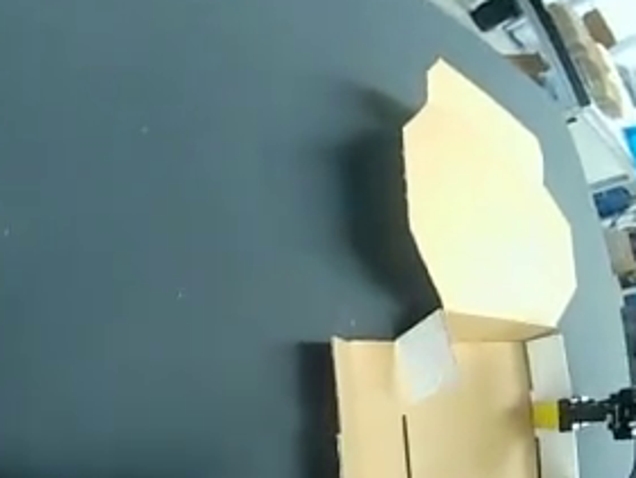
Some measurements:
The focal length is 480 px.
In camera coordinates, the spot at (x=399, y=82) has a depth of 40.3 cm.
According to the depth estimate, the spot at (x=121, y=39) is 23.2 cm from the camera.
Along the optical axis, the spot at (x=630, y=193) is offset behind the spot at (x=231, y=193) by 342.3 cm.
